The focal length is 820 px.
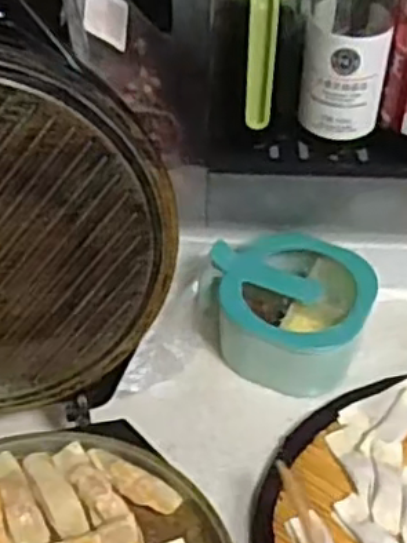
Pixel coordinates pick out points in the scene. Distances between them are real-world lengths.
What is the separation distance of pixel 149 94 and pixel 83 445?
303 mm

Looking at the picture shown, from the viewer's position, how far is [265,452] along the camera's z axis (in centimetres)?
72.9

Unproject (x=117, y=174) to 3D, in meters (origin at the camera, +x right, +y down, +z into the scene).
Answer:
(-0.059, -0.066, 0.587)

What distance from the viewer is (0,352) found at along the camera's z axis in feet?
2.098

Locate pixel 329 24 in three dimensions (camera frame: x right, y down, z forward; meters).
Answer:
(0.095, -0.183, 0.644)

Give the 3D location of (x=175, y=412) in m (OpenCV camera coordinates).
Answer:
(-0.026, 0.132, 0.758)

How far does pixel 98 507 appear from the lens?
0.637 meters

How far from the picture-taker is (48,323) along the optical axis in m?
0.636

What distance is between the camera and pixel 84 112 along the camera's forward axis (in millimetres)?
558

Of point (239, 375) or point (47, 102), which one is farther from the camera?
point (239, 375)

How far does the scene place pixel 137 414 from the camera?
2.474 ft

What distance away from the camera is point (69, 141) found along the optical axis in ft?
1.860

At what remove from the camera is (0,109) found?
1.786 feet

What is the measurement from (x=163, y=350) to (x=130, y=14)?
11.66 inches

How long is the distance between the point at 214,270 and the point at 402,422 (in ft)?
0.737

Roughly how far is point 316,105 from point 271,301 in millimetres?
197

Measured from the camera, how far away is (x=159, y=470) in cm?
65.6

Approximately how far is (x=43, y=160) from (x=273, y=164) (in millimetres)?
196

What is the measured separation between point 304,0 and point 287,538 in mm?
416
